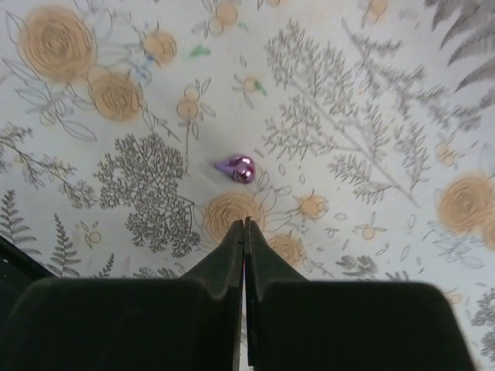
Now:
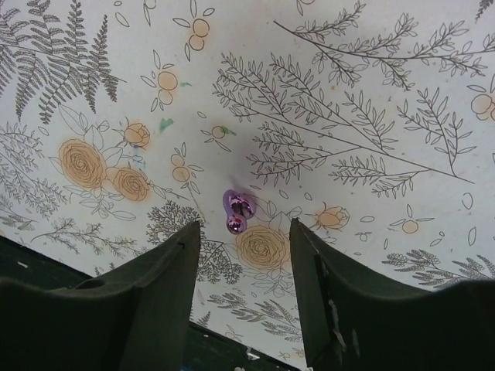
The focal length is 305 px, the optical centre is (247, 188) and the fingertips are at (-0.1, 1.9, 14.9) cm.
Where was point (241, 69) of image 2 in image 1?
[300, 40]
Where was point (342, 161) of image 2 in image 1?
[342, 156]
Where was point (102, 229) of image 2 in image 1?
[30, 138]
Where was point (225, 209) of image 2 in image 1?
[217, 165]
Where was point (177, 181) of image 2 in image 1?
[178, 115]
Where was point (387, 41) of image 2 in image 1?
[406, 77]
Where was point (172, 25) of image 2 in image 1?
out of view
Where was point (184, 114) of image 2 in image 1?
[225, 52]
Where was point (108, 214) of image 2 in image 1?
[55, 122]
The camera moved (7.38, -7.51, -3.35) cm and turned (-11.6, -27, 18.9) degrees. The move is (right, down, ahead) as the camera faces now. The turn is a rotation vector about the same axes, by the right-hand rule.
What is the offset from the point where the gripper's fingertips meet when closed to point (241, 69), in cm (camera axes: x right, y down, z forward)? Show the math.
In image 1: (300, 40)
Lens distortion: small
Corrected for the turn = (300, 40) rotated by (11.6, 27, -18.9) degrees = (406, -128)
Parallax in y = -128 - 69 = -197 px
Pixels from centre = -128 - 188 = -316 px
Depth = (focal length · move down - pixels from centre · move ahead) / parallax = (305 · (-7.51) - (-316) · (-3.35)) / (-197) = (-2290.55 - 1058.6) / (-197) = -3349.15 / (-197) = 17.0 cm
Right of the camera = (x - centre x) · depth / focal length = (241 - 247) · 17.0 / 305 = -0.3 cm
Down from the camera = (y - centre y) · depth / focal length = (69 - 188) · 17.0 / 305 = -6.6 cm
From the fingertips = (right, down, depth) - fingertips = (-0.3, -6.6, 17.0) - (-0.1, 1.9, 14.9) = (-0.2, -8.5, 2.1) cm
Between the fingers? no
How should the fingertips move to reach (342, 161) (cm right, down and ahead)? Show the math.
In image 1: (342, 156)
Lens distortion: small
Corrected for the turn = (342, 156) rotated by (11.6, 27, -18.9) degrees = (519, -2)
Parallax in x = 519 - 342 = 177 px
Pixels from centre = 519 - 247 = 272 px
Depth = (focal length · move right - pixels from centre · move ahead) / parallax = (305 · 7.38 - 272 · (-3.35)) / 177 = (2250.9 - (-911.2)) / 177 = 3162.1 / 177 = 17.9 cm
Right of the camera = (x - centre x) · depth / focal length = (342 - 247) · 17.9 / 305 = 5.6 cm
Down from the camera = (y - centre y) · depth / focal length = (161 - 188) · 17.9 / 305 = -1.6 cm
From the fingertips = (right, down, depth) - fingertips = (5.6, -1.6, 17.9) - (-0.1, 1.9, 14.9) = (5.7, -3.5, 3.0) cm
Between the fingers? no
